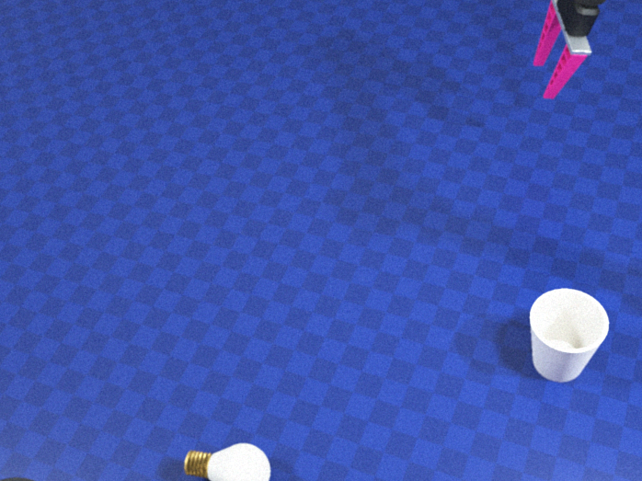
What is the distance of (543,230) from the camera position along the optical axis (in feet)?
3.173

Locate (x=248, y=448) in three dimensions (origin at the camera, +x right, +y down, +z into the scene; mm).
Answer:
(-72, 208, 774)

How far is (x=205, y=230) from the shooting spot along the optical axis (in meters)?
1.024

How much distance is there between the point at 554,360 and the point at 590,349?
41 millimetres

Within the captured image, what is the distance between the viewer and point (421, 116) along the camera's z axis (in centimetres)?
111.6

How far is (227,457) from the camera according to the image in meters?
0.766

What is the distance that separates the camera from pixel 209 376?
2.905 feet

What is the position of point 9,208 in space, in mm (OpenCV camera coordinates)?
(-439, -45, 1087)

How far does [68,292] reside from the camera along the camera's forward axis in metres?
0.982

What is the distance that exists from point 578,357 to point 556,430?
0.085 meters

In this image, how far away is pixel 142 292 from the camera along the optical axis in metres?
0.970

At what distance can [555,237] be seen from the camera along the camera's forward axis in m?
0.958

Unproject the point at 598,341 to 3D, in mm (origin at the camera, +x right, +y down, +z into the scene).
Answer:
(273, 100, 772)

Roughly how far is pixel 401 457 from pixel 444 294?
21.0 cm

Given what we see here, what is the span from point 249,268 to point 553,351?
38.5cm

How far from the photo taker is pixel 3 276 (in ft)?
3.316
